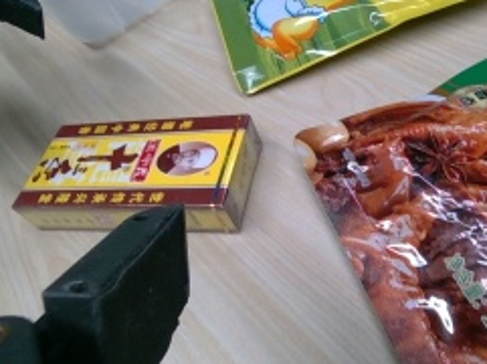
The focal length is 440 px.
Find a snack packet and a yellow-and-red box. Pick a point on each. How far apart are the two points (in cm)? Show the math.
Snack packet: at (304, 5), depth ≈ 28.1 cm
Yellow-and-red box: at (120, 168), depth ≈ 22.5 cm
Difference across the image ≈ 14.3 cm
Depth difference = 28.1 - 22.5 = 5.6 cm
Total distance = √(difference across the image² + depth difference²) = √(14.3² + 5.6²) = 15.4 cm
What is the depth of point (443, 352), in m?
0.158
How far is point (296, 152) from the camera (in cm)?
23.9
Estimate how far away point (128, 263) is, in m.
0.071
